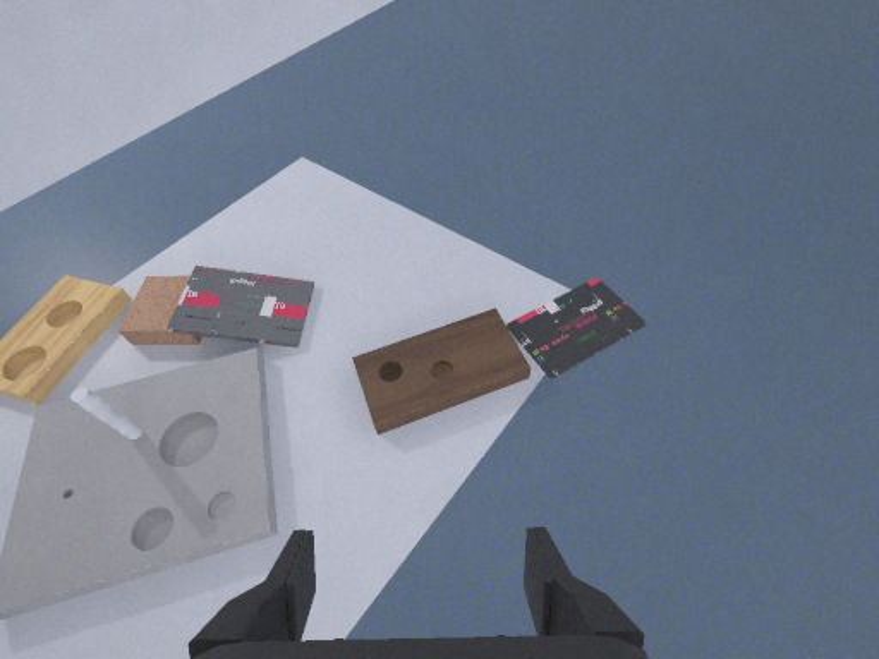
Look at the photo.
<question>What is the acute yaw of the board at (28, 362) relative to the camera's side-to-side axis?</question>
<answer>72 degrees</answer>
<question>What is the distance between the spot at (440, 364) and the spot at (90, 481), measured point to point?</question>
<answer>22.5 cm</answer>
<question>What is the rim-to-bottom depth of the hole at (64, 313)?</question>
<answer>0.9 cm</answer>
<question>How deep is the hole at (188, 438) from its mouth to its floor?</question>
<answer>0.7 cm</answer>
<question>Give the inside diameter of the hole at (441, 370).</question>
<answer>1.5 cm</answer>
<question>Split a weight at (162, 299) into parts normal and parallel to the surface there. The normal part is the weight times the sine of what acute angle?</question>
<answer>90 degrees</answer>
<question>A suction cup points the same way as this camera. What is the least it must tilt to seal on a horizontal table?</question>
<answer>36 degrees</answer>
